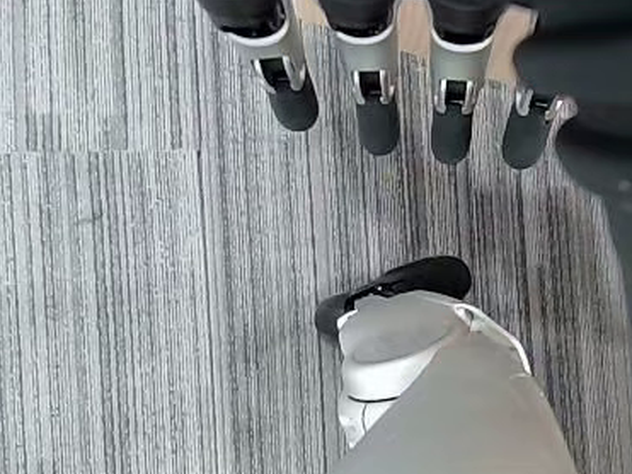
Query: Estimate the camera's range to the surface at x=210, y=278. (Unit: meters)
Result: ~0.611 m
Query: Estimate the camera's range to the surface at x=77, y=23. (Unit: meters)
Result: ~0.647 m
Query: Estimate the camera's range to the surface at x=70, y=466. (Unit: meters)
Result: ~0.581 m
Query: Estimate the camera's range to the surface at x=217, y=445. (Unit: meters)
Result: ~0.585 m
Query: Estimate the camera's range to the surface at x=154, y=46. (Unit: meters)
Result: ~0.646 m
